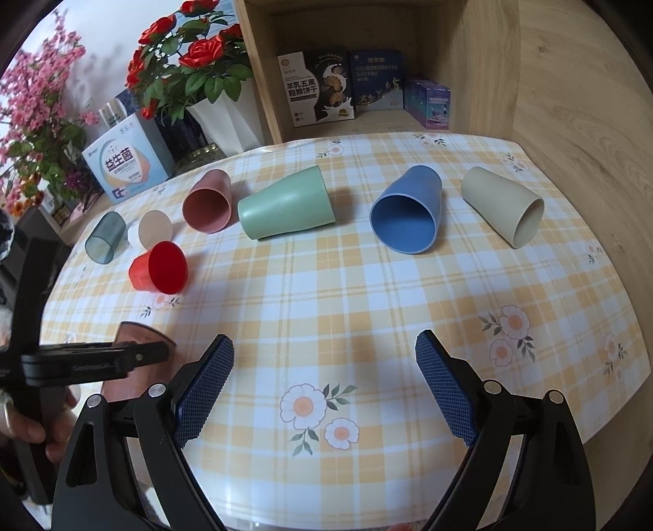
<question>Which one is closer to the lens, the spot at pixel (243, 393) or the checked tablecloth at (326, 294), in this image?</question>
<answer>The spot at pixel (243, 393) is closest.</answer>
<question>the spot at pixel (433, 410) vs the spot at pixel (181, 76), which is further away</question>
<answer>That would be the spot at pixel (181, 76).</answer>
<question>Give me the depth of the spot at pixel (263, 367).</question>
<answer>The camera is 8.1 in from the spot at pixel (263, 367).</answer>
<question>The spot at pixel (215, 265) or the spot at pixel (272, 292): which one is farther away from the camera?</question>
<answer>The spot at pixel (215, 265) lies farther out.</answer>
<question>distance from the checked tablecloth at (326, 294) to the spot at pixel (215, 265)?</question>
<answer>Around 5.8 in.</answer>
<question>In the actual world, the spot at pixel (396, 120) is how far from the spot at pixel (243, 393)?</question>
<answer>Around 26.8 in, point to point.</answer>
